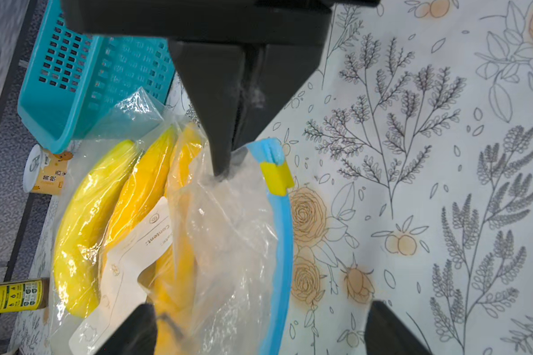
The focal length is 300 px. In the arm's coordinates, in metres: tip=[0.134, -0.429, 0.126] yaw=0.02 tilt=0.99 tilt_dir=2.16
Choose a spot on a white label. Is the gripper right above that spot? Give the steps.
White label: pixel (148, 241)
Where the gripper would land: (379, 285)
Error right in the image ≈ -0.156 m
Error up in the image ≈ 0.025 m
Image right, in the arm's axes = (cos(yaw), sin(yaw)) = (cos(0.02), sin(0.02)) = (1.000, 0.020)
Image up, in the arm's axes = (-sin(yaw), cos(yaw)) = (-0.020, 1.000)
Move = error right · image right + error up · image up = -0.156 · (1.000, 0.020) + 0.025 · (-0.020, 1.000) = (-0.157, 0.022) m
Goal = tip + move = (0.134, -0.429) + (-0.157, 0.022) = (-0.023, -0.407) m
Distance to move = √((-0.157)² + 0.022²) = 0.159 m
Lined up (within 0.02 m)? 0.159 ≥ 0.02, so no
